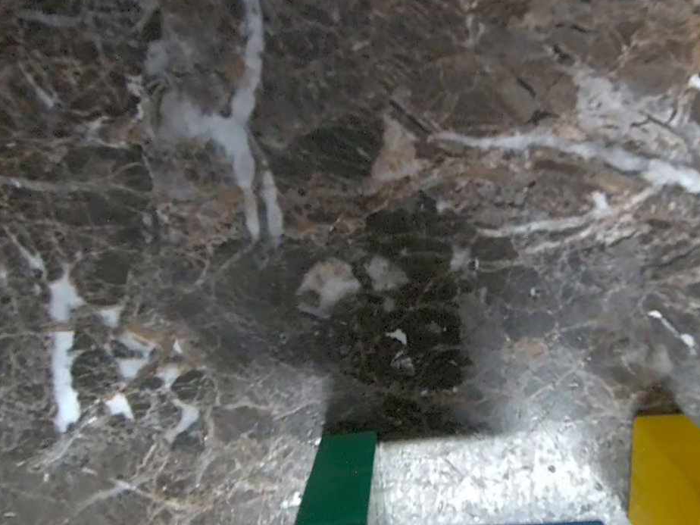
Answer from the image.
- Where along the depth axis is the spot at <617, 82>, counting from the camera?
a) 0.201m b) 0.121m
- b) 0.121m
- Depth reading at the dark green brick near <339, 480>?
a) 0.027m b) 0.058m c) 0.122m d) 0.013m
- c) 0.122m
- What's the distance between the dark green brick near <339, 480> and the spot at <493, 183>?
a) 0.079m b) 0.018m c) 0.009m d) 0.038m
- a) 0.079m
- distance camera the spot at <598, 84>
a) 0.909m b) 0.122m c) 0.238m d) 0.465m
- b) 0.122m
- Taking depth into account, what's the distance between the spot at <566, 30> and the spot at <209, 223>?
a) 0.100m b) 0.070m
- a) 0.100m
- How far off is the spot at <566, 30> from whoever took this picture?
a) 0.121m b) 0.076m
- a) 0.121m
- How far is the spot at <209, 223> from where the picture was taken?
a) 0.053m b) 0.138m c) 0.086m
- b) 0.138m
